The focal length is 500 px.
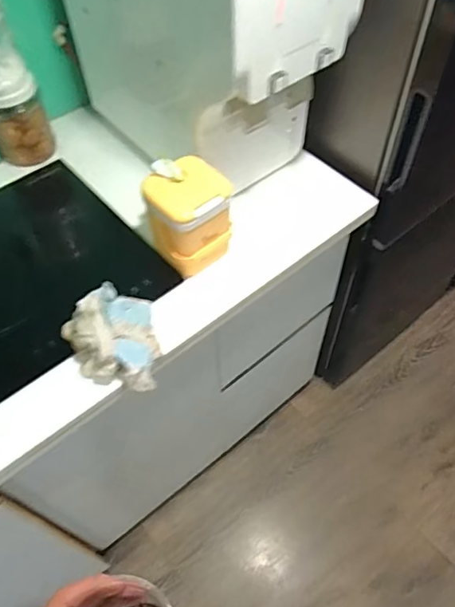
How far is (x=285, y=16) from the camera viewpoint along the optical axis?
694mm

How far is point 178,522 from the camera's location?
1.49 meters

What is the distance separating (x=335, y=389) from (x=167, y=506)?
0.70 m

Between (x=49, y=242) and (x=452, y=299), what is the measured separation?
5.070 feet

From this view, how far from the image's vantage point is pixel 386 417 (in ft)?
5.64

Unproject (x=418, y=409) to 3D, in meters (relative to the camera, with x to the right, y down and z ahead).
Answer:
(0.678, 0.377, 1.739)

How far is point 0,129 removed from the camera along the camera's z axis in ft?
3.49

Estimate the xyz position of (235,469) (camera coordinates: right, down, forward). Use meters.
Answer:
(0.026, 0.535, 1.574)

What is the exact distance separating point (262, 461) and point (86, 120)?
111.7 cm

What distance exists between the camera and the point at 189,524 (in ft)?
4.88

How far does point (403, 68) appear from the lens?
2.785ft

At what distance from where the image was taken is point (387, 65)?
0.87 m

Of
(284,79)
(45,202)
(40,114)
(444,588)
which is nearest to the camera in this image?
(284,79)

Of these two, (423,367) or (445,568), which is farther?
(423,367)

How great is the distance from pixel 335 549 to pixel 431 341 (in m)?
0.86

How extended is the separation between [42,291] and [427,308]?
139.5cm

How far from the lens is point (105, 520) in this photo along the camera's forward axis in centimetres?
126.5

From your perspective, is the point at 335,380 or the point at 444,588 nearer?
the point at 444,588

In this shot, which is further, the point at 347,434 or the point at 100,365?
the point at 347,434

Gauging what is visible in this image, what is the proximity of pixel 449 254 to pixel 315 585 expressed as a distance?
1.22 meters

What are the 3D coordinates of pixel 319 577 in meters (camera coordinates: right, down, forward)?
(0.272, 0.807, 1.415)

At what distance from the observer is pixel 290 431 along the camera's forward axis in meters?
1.67

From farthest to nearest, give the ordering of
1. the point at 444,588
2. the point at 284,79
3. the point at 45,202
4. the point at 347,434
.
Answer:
1. the point at 347,434
2. the point at 444,588
3. the point at 45,202
4. the point at 284,79
